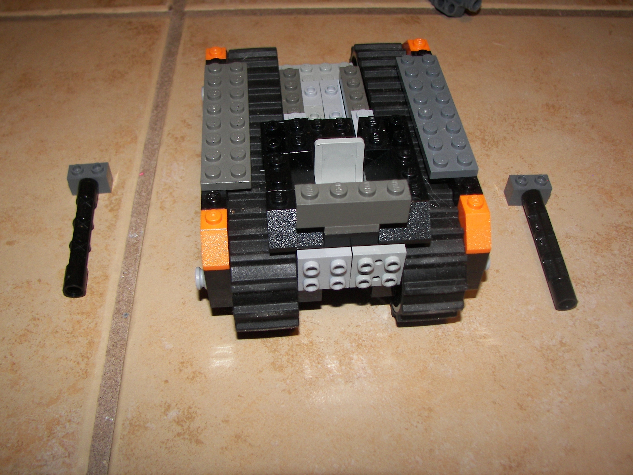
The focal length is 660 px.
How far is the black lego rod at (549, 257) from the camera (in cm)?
25.1
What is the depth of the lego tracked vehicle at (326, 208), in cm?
24.3
